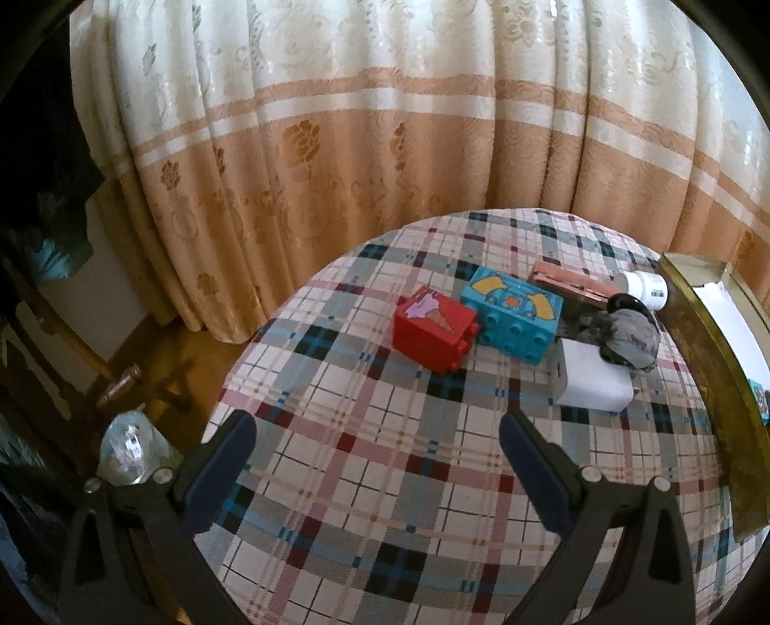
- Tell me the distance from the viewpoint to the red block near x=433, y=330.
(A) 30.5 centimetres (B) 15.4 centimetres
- B
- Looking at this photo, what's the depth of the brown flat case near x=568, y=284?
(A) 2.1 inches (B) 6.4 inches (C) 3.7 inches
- B
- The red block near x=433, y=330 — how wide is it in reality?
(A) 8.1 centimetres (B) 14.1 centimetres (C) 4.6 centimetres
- C
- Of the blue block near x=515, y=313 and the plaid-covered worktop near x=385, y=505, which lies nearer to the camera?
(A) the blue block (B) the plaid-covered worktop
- B
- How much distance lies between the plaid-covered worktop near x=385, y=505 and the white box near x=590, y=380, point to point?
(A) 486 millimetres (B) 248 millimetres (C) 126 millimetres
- C
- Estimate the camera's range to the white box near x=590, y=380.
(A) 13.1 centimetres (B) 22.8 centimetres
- A
